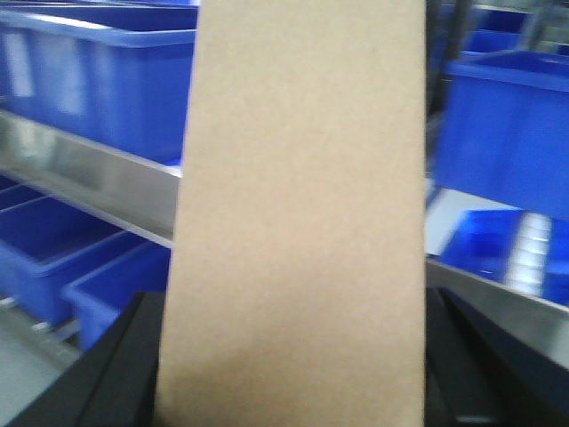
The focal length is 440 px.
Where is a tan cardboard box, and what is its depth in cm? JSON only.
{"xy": [299, 205], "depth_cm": 8.1}
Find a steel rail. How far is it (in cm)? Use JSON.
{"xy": [88, 169], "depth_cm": 62.5}
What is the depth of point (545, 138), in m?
0.530
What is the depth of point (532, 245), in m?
0.545
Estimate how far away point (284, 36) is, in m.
0.087
